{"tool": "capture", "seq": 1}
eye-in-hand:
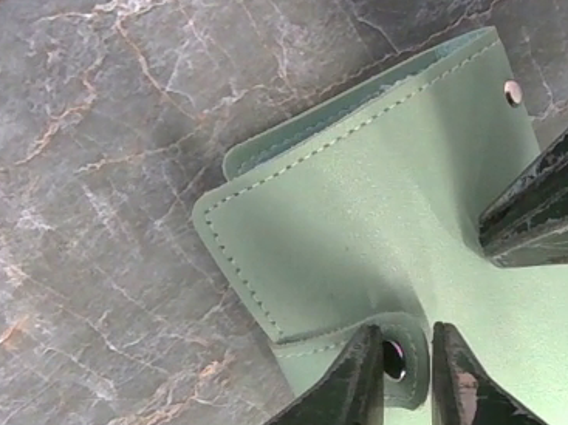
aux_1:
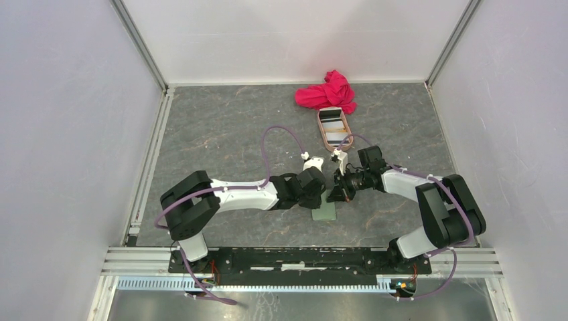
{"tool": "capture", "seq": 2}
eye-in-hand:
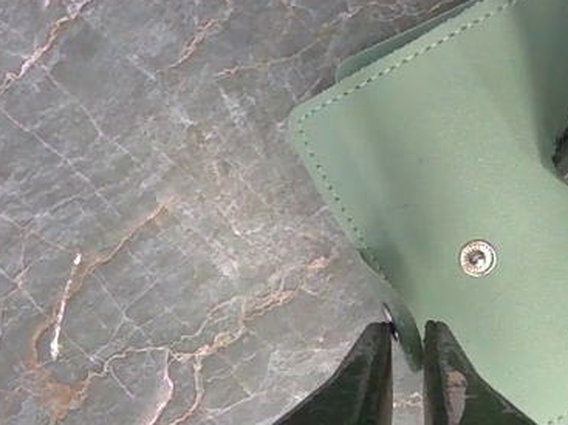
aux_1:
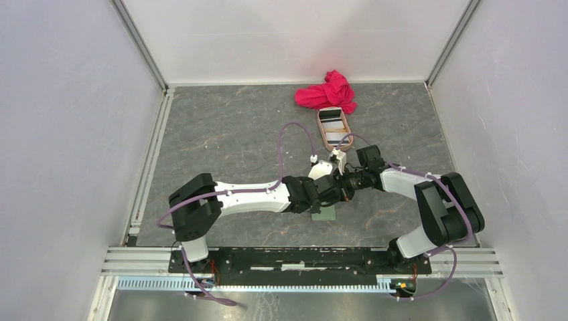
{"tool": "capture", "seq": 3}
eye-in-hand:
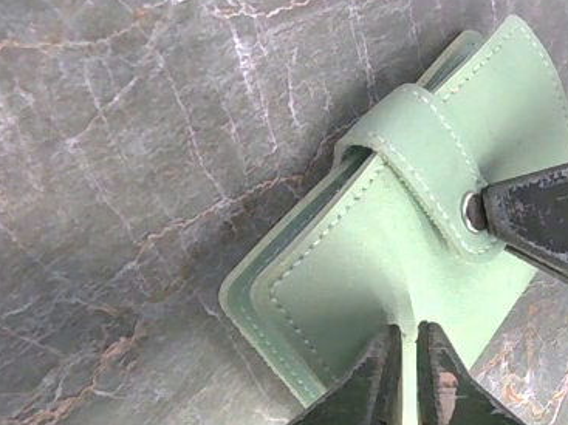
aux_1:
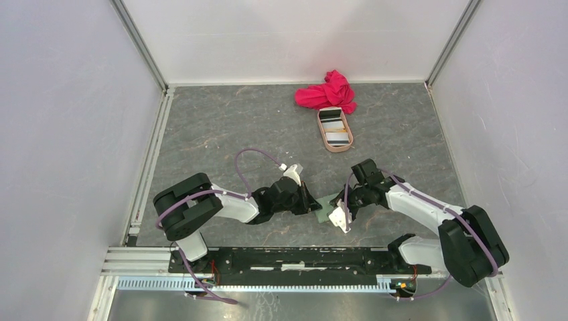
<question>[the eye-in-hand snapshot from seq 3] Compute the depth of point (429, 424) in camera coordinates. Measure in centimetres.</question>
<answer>8.7 cm</answer>
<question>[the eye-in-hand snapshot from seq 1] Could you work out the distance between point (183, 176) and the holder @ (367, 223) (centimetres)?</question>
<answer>4.5 cm</answer>
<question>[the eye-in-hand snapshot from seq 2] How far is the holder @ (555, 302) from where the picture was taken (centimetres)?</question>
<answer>15.5 cm</answer>
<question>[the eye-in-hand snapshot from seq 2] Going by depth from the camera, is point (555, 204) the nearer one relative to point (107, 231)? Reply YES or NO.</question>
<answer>YES</answer>
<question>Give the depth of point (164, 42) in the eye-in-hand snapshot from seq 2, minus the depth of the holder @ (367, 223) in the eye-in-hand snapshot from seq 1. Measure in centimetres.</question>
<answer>3.6 cm</answer>
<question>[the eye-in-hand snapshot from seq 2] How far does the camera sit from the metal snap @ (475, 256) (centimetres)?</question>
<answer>15.6 cm</answer>
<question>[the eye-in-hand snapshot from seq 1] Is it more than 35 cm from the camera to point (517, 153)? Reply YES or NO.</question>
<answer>NO</answer>
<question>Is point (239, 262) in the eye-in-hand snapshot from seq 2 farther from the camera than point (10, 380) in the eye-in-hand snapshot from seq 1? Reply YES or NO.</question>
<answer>YES</answer>
